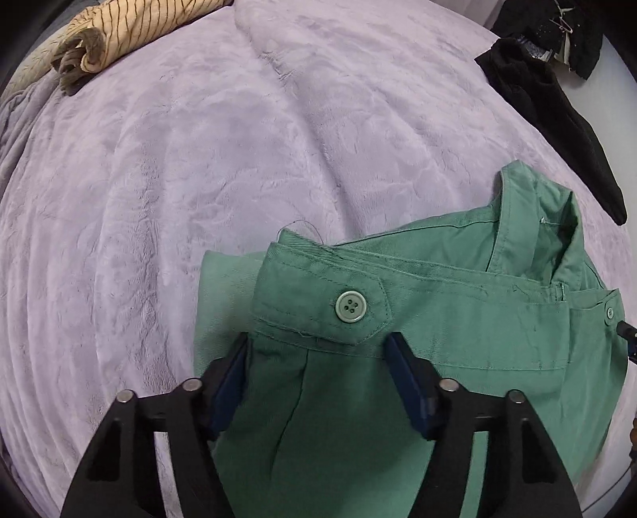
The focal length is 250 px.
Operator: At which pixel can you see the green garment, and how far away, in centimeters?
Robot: (358,405), 10.3 cm
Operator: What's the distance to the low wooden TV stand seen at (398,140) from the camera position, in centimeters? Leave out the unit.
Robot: not in view
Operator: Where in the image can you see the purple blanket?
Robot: (159,239)
